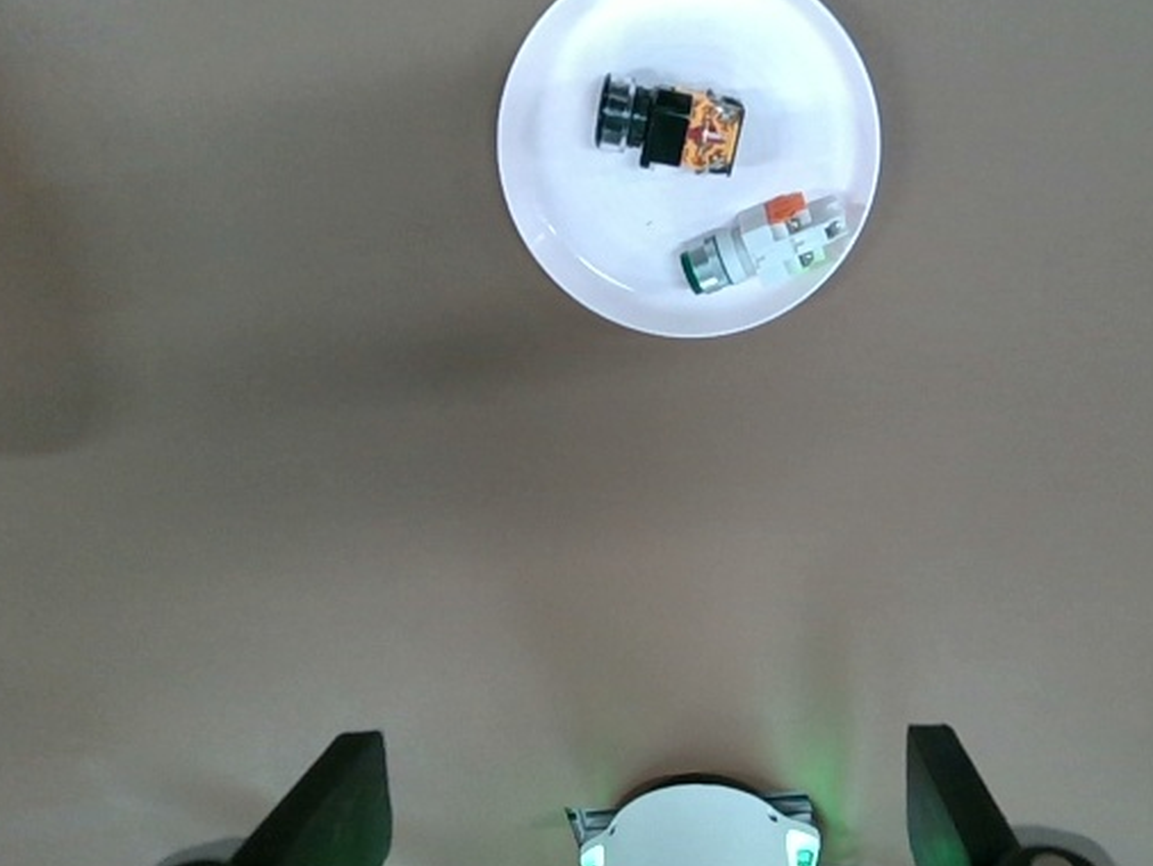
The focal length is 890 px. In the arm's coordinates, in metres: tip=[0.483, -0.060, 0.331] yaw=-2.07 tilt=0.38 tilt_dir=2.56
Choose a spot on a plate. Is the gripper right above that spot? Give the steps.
Plate: pixel (702, 19)
Where the gripper would land: (697, 232)
Gap right in the image ≈ 0.003 m
Gap up in the image ≈ 0.101 m
Image right, in the arm's axes = (cos(yaw), sin(yaw)) = (cos(-2.07), sin(-2.07)) = (-0.479, -0.878)
Image up, in the arm's axes = (-sin(yaw), cos(yaw)) = (0.878, -0.479)
Move = gap right × image right + gap up × image up = 0.003 × (-0.479, -0.878) + 0.101 × (0.878, -0.479) = (0.087, -0.051) m
Target = tip + move = (0.483, -0.060) + (0.087, -0.051) = (0.570, -0.111) m
Length of the move = √(0.087² + (-0.051)²) = 0.101 m
Lined up (within 0.02 m)? 0.101 ≥ 0.02, so no
